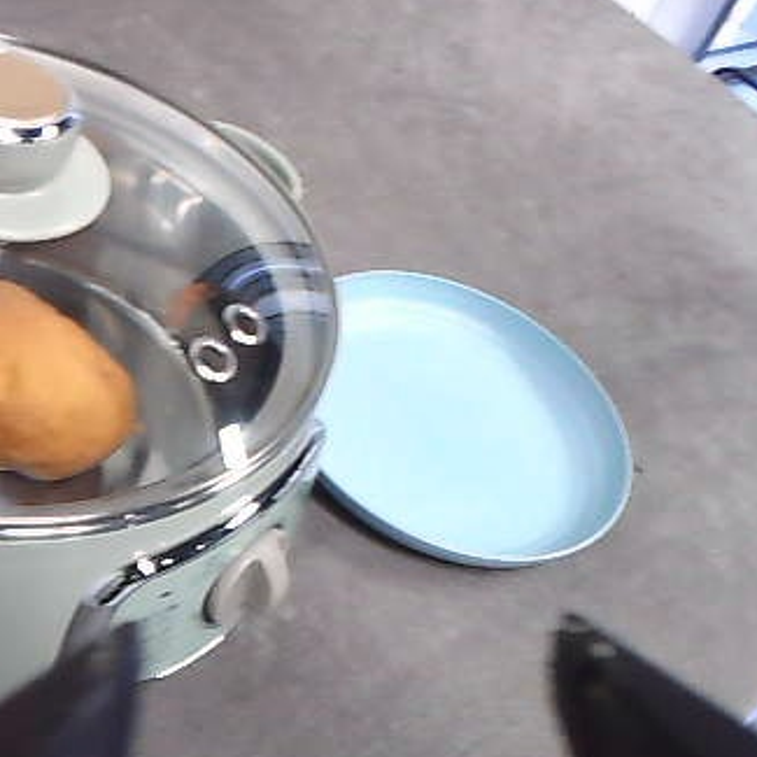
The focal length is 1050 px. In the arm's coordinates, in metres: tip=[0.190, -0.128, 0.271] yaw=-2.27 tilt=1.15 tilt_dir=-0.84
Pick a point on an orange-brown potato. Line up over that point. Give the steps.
Orange-brown potato: pixel (3, 373)
Spot straight below the gripper: below the image
Gap right in the image: about -0.074 m
Gap up in the image: about 0.192 m
Image right, in the arm's axes = (cos(yaw), sin(yaw)) = (cos(-2.27), sin(-2.27)) = (-0.644, -0.765)
Image up, in the arm's axes = (-sin(yaw), cos(yaw)) = (0.765, -0.644)
Move = gap right * image right + gap up * image up = -0.074 * (-0.644, -0.765) + 0.192 * (0.765, -0.644) = (0.195, -0.067) m
Goal = tip + move = (0.190, -0.128) + (0.195, -0.067) = (0.385, -0.195) m
Distance to move = sqrt(0.195^2 + (-0.067)^2) = 0.206 m
Lined up before the move (within 0.02 m)? 0.206 >= 0.02, so no
